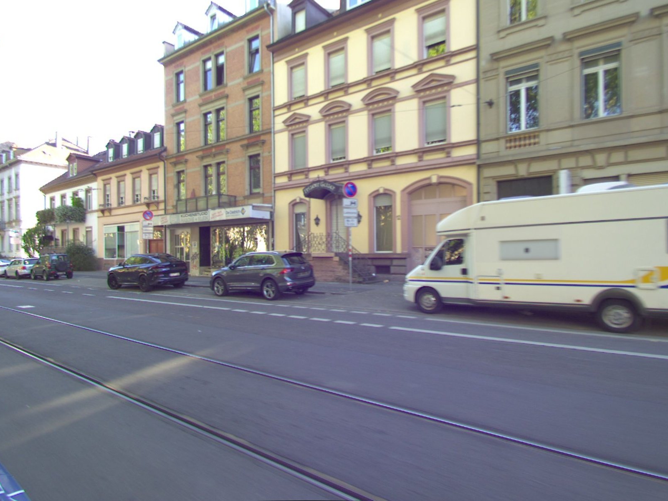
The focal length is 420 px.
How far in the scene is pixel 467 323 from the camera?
985 cm

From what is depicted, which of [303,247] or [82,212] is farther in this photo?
[82,212]

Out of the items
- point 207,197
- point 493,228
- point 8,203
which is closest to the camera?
point 493,228

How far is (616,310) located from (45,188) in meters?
47.5

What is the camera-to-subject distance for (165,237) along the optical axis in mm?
28481

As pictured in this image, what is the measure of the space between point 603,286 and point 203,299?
12.7 metres

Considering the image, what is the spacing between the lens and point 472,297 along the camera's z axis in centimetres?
1014

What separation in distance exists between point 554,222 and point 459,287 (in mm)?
2547

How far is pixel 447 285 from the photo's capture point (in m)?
10.6

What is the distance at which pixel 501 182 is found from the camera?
16.0 meters

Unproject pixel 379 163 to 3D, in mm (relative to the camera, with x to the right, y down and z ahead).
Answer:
(1997, -3758, 18710)

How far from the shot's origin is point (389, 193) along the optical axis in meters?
18.5

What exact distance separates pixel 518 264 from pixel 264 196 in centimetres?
1603

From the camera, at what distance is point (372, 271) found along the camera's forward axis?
18813 millimetres

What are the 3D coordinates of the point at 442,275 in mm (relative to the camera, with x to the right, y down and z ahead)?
(2718, 619, 10637)

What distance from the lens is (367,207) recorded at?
19096 millimetres

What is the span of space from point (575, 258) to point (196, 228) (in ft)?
73.9

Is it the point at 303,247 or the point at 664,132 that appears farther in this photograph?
the point at 303,247

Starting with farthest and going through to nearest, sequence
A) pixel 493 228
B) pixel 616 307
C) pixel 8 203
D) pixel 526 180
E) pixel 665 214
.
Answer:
1. pixel 8 203
2. pixel 526 180
3. pixel 493 228
4. pixel 616 307
5. pixel 665 214

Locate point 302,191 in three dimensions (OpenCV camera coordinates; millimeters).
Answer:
(-1640, -2959, 21389)

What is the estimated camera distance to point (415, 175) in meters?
17.8

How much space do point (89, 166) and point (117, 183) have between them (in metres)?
8.89

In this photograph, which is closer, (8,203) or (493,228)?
(493,228)
